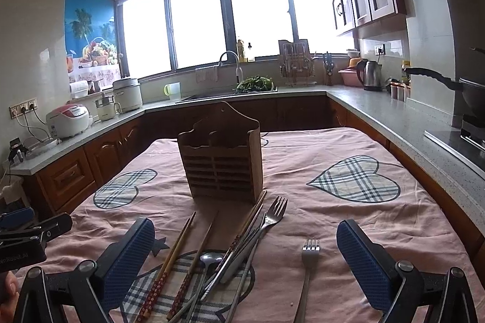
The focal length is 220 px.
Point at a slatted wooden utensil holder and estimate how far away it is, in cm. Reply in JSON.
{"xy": [221, 151], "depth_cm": 38.7}
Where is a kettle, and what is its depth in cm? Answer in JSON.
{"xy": [371, 79], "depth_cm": 131.3}
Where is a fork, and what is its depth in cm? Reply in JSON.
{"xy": [276, 211], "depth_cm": 37.2}
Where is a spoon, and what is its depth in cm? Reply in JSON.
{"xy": [209, 259], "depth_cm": 28.1}
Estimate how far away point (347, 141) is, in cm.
63.1
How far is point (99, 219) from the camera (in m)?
0.383
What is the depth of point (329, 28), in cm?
182.2
